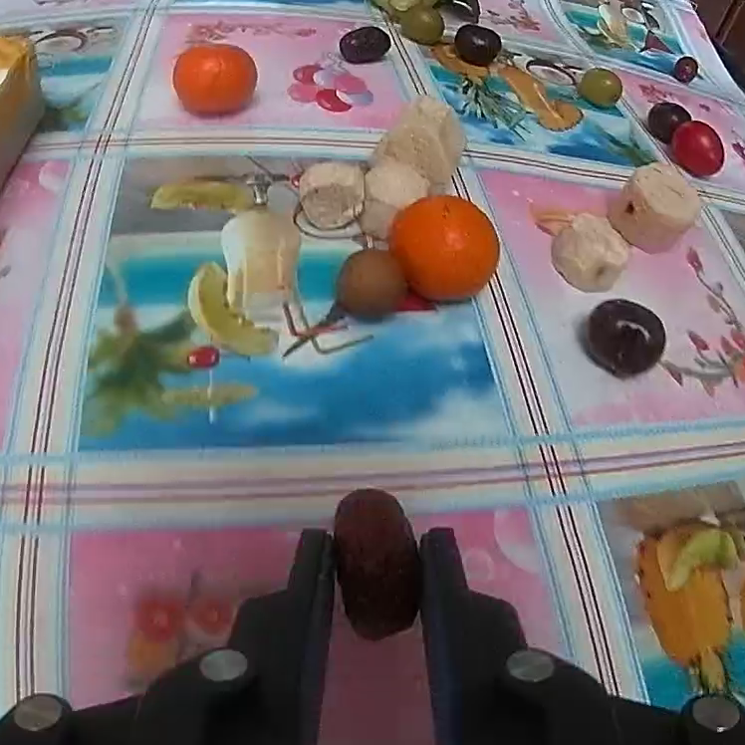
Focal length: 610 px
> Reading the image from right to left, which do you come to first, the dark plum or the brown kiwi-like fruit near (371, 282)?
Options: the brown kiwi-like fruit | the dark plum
the dark plum
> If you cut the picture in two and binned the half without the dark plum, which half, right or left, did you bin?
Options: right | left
left
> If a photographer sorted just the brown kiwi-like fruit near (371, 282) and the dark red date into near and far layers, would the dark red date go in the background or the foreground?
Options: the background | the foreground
the foreground
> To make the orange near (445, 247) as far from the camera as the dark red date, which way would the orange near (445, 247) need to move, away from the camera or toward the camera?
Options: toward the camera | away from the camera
toward the camera
